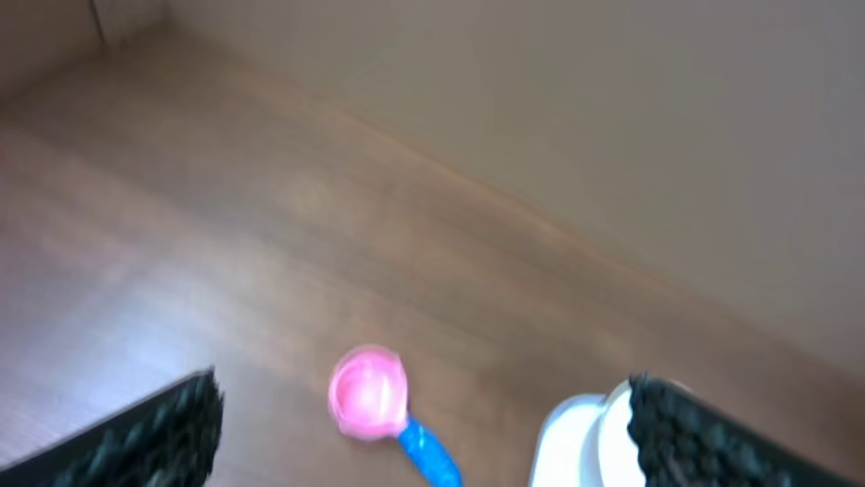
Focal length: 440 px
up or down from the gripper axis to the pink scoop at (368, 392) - down
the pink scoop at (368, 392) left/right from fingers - left by 6.5 cm
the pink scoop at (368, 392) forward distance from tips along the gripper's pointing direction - 25.4 cm
